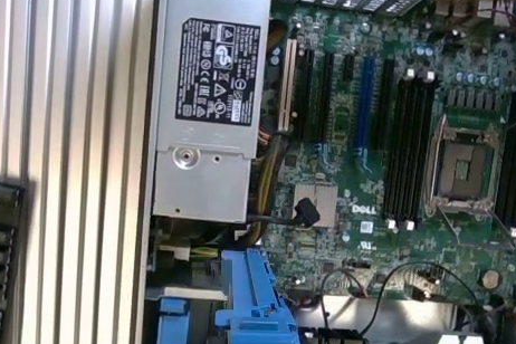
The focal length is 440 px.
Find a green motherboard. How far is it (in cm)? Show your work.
Pixel: (474, 65)
Endpoints: (406, 262), (417, 12)
Size in the image = √((417 - 406)² + (262 - 12)²) = 250 px
True size ≈ 25.7 cm
Depth = focal length · true size / size in the image = 440 · 25.7 / 250 = 45.2 cm
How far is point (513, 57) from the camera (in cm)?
45.4
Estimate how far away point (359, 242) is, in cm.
46.7
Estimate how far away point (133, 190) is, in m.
0.462
